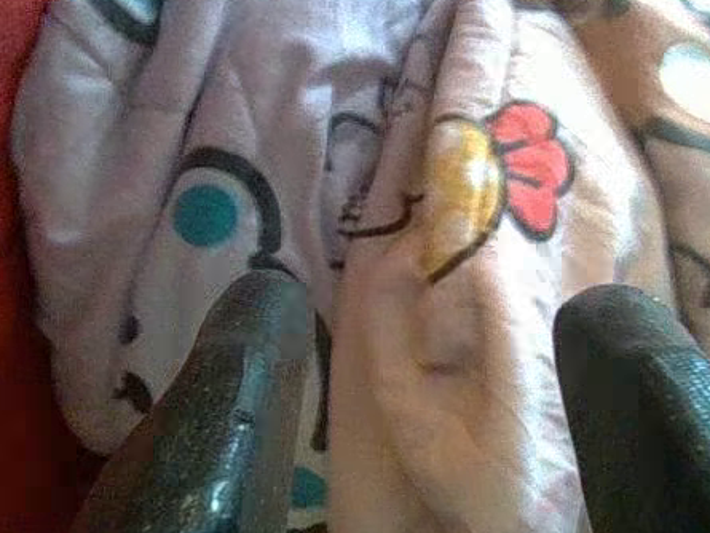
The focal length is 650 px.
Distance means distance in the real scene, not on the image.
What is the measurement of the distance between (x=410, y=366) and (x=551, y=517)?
0.222 ft

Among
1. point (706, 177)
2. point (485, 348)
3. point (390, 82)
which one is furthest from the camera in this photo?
point (390, 82)

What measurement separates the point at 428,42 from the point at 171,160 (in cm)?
12.8

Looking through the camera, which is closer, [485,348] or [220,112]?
[485,348]

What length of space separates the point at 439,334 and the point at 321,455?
0.357 ft

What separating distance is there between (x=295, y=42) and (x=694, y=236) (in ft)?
0.608

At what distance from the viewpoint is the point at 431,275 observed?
0.213 metres

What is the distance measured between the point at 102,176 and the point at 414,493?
0.600 feet

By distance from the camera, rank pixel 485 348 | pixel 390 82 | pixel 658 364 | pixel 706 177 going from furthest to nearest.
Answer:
pixel 390 82, pixel 706 177, pixel 485 348, pixel 658 364

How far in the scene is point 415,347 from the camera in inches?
8.56

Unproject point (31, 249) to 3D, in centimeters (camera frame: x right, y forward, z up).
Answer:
(-14.1, 28.8, 0.7)

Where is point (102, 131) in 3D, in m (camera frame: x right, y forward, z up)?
(-0.106, 0.277, 0.056)

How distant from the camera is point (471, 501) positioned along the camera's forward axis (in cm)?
20.1

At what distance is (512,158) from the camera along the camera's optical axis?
23.2 cm

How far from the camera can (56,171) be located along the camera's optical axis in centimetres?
27.4

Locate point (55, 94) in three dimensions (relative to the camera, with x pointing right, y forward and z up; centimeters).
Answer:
(-12.1, 26.7, 6.9)

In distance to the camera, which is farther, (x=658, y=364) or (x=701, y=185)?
(x=701, y=185)

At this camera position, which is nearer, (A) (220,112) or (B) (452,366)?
(B) (452,366)

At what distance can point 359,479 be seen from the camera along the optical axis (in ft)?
0.881

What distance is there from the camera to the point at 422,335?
21.4 centimetres

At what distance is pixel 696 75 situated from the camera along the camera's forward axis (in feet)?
0.886

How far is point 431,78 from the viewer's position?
0.943 feet

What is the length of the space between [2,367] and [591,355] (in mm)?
279
